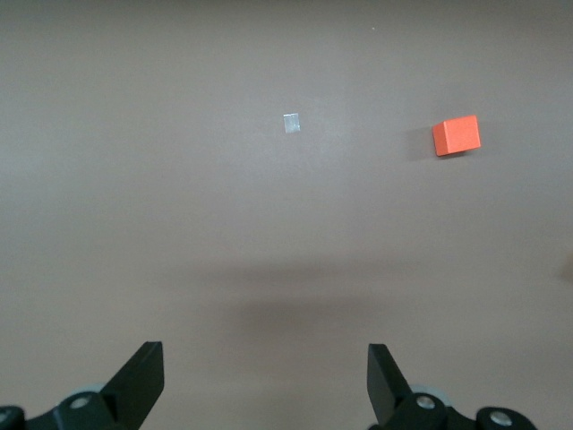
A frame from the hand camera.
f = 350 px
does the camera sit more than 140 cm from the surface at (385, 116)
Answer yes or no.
no
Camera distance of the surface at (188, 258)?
That's 59.4 cm.
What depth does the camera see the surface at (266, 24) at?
It's 55.3 cm away.
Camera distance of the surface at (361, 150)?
Its depth is about 56.6 cm.
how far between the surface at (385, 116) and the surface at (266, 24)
I get 24.1 cm.
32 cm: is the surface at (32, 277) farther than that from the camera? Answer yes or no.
yes
